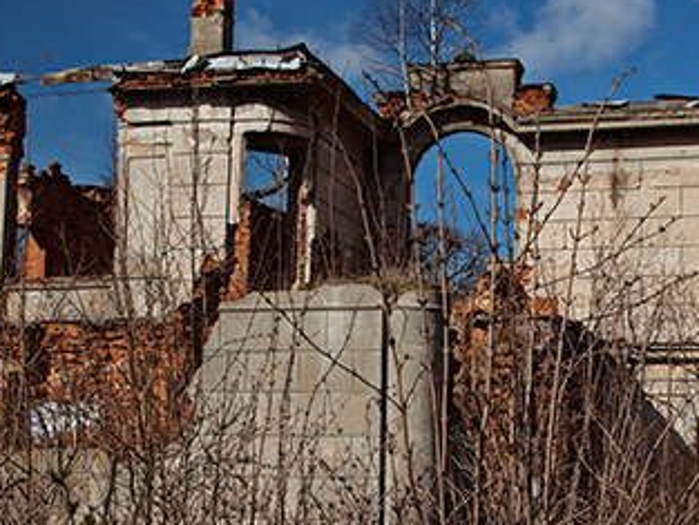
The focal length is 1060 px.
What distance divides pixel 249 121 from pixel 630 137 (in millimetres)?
5706

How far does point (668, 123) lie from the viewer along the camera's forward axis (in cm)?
1577

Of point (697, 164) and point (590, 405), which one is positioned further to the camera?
point (697, 164)

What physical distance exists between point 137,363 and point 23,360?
3.52 ft

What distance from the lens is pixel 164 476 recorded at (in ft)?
16.8

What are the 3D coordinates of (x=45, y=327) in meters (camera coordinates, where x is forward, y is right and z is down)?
(11.12, -3.08, 0.68)

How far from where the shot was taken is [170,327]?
6.85m

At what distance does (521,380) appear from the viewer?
3463 mm

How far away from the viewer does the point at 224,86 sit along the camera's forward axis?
51.8ft

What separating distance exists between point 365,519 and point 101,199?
16397mm

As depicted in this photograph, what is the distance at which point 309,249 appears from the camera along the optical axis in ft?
51.7

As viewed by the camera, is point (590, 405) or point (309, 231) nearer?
point (590, 405)

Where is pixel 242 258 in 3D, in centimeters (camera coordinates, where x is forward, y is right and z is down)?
(1520, -149, -4)

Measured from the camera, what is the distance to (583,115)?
15746 mm

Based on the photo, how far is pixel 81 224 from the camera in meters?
20.2

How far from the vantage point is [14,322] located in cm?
1100

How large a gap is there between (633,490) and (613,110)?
43.1ft

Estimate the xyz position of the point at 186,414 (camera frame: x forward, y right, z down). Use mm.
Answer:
(6550, -992, 938)

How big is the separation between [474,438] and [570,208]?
1371 centimetres

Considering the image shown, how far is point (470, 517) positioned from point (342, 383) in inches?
224
